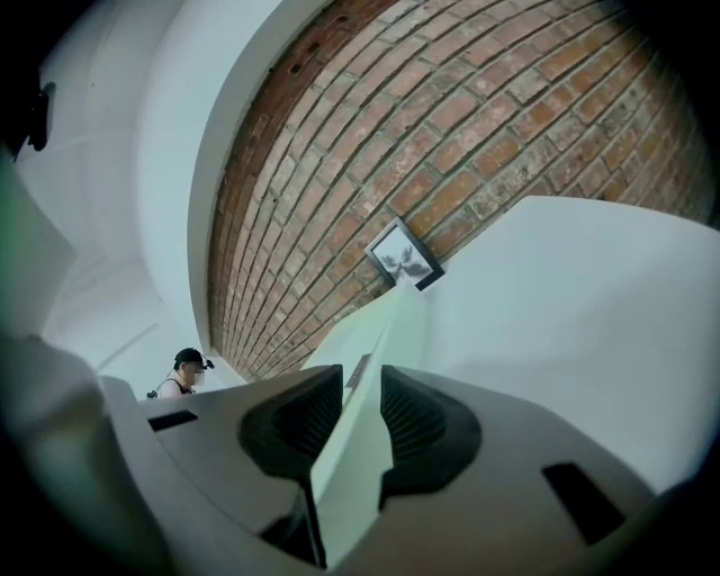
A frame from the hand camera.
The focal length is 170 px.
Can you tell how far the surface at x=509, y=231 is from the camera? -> 22.4 centimetres.
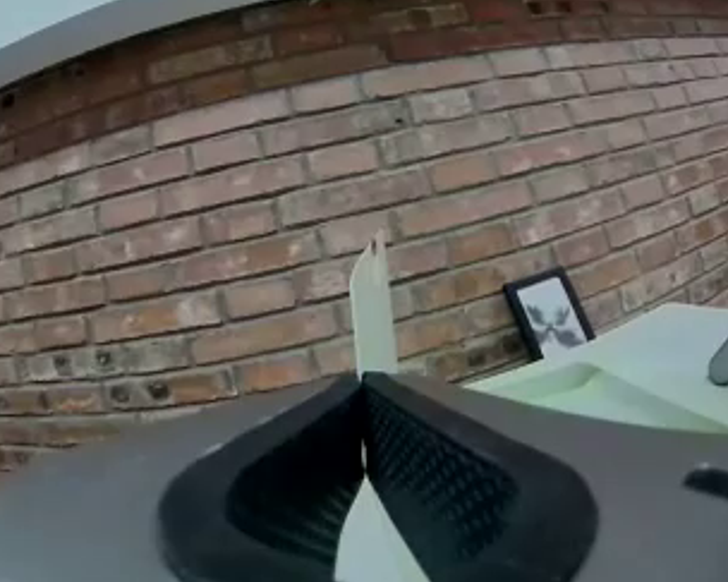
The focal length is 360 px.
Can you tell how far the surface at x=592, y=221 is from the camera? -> 57.3 centimetres.
